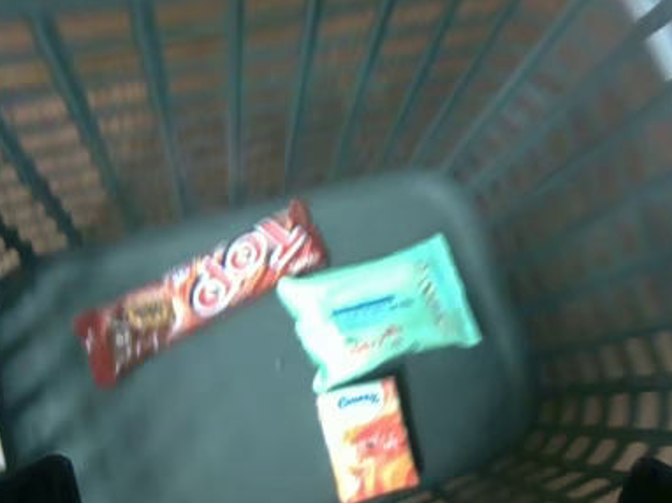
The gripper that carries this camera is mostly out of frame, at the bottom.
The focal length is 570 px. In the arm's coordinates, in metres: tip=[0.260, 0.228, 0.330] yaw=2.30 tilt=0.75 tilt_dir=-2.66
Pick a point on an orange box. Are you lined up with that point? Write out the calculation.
Orange box: pixel (359, 408)
Spot straight below the gripper: (241, 452)
Gap right in the image: about 0.074 m
Gap up in the image: about 0.029 m
Image right, in the arm's axes = (cos(yaw), sin(yaw)) = (cos(2.30), sin(2.30)) = (-0.666, 0.746)
Image up, in the arm's axes = (-sin(yaw), cos(yaw)) = (-0.746, -0.666)
Move = gap right * image right + gap up * image up = 0.074 * (-0.666, 0.746) + 0.029 * (-0.746, -0.666) = (-0.071, 0.036) m
New position = tip + move = (0.260, 0.228) + (-0.071, 0.036) = (0.189, 0.264) m
Distance to move = sqrt((-0.071)^2 + 0.036^2) = 0.080 m
Lined up (within 0.02 m)? 0.080 >= 0.02, so no
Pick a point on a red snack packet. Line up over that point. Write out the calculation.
Red snack packet: pixel (127, 329)
Spot straight below the gripper: (241, 452)
Gap right in the image: about -0.079 m
Gap up in the image: about 0.078 m
Image right, in the arm's axes = (cos(yaw), sin(yaw)) = (cos(2.30), sin(2.30)) = (-0.666, 0.746)
Image up, in the arm's axes = (-sin(yaw), cos(yaw)) = (-0.746, -0.666)
Move = gap right * image right + gap up * image up = -0.079 * (-0.666, 0.746) + 0.078 * (-0.746, -0.666) = (-0.006, -0.111) m
New position = tip + move = (0.260, 0.228) + (-0.006, -0.111) = (0.254, 0.117) m
Distance to move = sqrt((-0.006)^2 + (-0.111)^2) = 0.111 m
Lined up to begin with (within 0.02 m)? 0.111 >= 0.02, so no
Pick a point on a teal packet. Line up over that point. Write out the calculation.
Teal packet: pixel (379, 310)
Spot straight below the gripper: (241, 452)
Gap right in the image: about 0.089 m
Gap up in the image: about 0.099 m
Image right, in the arm's axes = (cos(yaw), sin(yaw)) = (cos(2.30), sin(2.30)) = (-0.666, 0.746)
Image up, in the arm's axes = (-sin(yaw), cos(yaw)) = (-0.746, -0.666)
Move = gap right * image right + gap up * image up = 0.089 * (-0.666, 0.746) + 0.099 * (-0.746, -0.666) = (-0.133, 0.000) m
New position = tip + move = (0.260, 0.228) + (-0.133, 0.000) = (0.127, 0.228) m
Distance to move = sqrt((-0.133)^2 + 0.000^2) = 0.133 m
Lined up to begin with (within 0.02 m)? 0.133 >= 0.02, so no
